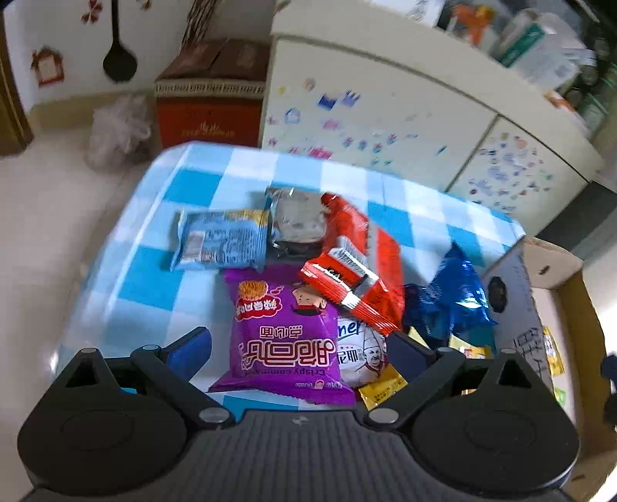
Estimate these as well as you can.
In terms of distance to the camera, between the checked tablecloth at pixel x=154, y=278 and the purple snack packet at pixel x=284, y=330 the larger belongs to the checked tablecloth.
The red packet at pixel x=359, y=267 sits 194 millimetres from the camera.
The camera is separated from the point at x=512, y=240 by 353 millimetres.
